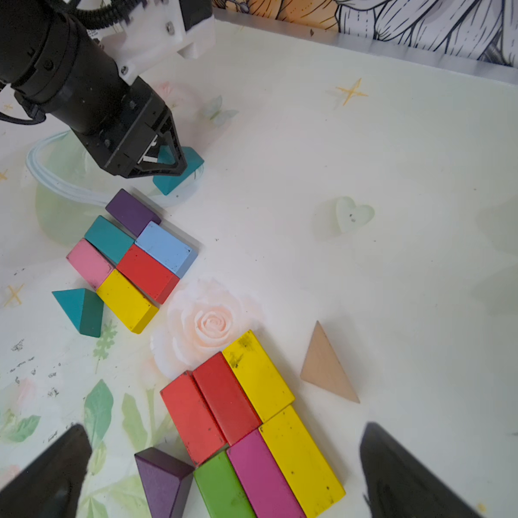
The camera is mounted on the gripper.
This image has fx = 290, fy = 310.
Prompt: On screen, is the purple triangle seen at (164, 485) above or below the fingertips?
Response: below

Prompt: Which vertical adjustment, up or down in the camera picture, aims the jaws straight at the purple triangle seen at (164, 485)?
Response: down

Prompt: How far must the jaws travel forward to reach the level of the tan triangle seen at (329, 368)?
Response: 9.2cm

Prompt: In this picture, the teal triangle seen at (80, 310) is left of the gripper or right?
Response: left

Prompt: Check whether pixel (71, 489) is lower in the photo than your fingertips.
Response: yes

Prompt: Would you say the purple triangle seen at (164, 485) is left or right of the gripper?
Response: left

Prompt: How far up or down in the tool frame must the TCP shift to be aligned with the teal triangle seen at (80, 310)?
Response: down by 6.4cm

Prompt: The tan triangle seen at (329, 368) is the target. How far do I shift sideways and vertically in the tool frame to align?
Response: right by 7.3cm; down by 6.1cm

